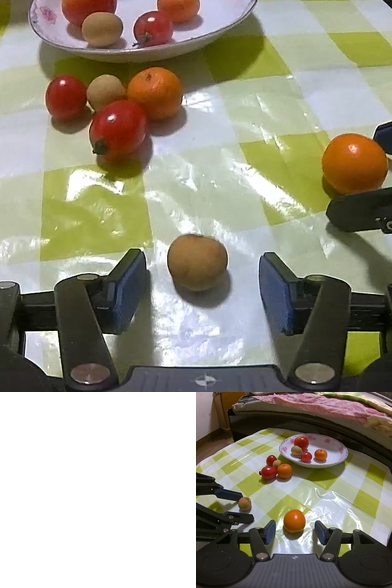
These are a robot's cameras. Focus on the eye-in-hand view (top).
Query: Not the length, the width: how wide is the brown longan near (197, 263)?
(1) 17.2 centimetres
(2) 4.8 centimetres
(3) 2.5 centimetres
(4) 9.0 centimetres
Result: (3) 2.5 centimetres
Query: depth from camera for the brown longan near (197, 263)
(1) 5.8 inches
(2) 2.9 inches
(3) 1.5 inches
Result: (1) 5.8 inches
